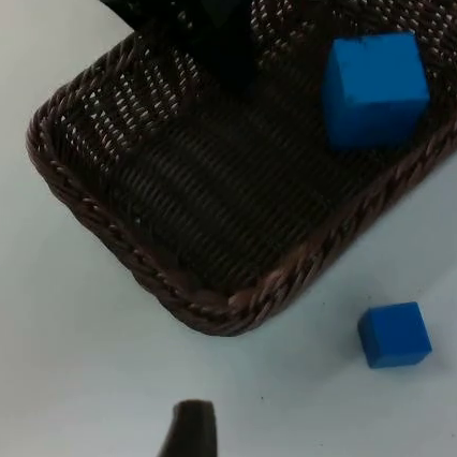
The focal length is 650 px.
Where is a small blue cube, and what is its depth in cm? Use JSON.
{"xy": [394, 334], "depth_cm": 36.5}
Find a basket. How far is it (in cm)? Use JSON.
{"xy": [219, 194], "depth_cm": 42.5}
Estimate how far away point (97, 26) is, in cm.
51.0
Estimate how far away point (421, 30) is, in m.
0.44
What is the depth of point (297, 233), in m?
0.41
